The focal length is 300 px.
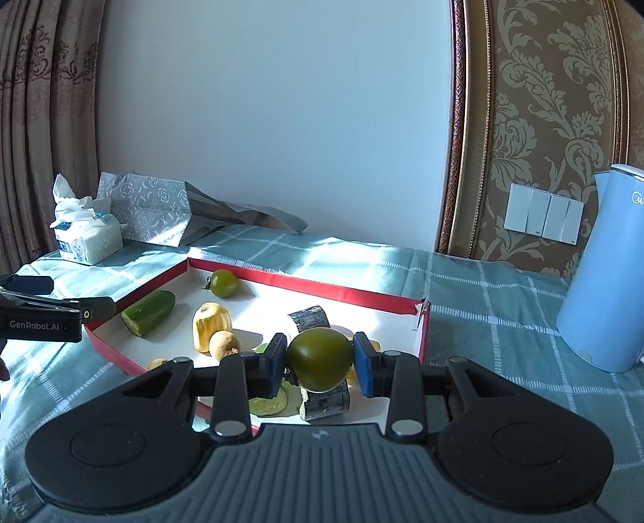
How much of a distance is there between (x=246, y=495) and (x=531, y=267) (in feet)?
2.113

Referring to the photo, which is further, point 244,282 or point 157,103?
point 157,103

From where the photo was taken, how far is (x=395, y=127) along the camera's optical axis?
0.572 m

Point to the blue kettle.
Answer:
(608, 282)

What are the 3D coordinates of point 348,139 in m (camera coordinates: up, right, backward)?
(0.283, 0.065, -0.620)

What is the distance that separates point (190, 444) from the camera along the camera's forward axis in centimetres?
4.8

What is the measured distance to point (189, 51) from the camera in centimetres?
65.2

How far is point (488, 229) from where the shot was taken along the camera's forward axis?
51.4cm

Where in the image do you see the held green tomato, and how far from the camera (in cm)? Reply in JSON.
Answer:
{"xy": [318, 357], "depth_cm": 11.7}

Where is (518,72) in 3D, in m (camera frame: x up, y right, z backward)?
(0.357, 0.364, -0.371)

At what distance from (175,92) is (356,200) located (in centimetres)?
64.4

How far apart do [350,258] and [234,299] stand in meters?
0.204

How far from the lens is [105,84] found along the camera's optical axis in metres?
0.796

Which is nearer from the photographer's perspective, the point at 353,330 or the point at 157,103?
the point at 353,330

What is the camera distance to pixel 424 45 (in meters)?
0.470

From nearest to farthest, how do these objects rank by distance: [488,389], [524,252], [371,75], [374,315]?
[488,389] < [374,315] < [524,252] < [371,75]

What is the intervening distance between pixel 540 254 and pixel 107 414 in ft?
2.172

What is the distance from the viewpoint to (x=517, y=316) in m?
0.329

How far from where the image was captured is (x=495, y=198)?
1.595 ft
